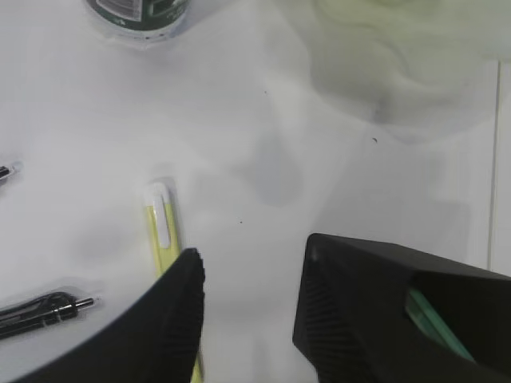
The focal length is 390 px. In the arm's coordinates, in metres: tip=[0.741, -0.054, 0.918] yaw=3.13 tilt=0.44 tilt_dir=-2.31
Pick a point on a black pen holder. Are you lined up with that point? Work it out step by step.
Black pen holder: pixel (383, 312)
Going straight down, the gripper lands at: (187, 198)
Error right in the image ≈ 0.013 m
Error up in the image ≈ 0.001 m
Image right, in the arm's axes = (cos(yaw), sin(yaw)) = (cos(3.13), sin(3.13)) = (-1.000, 0.012)
Image up, in the arm's axes = (-sin(yaw), cos(yaw)) = (-0.012, -1.000)
Move = error right · image right + error up · image up = 0.013 · (-1.000, 0.012) + 0.001 · (-0.012, -1.000) = (-0.013, -0.001) m
Target = tip + move = (0.741, -0.054) + (-0.013, -0.001) = (0.728, -0.055) m
Distance to move = √((-0.013)² + (-0.001)²) = 0.013 m
Lined up (within 0.02 m)? 0.013 < 0.02, so yes
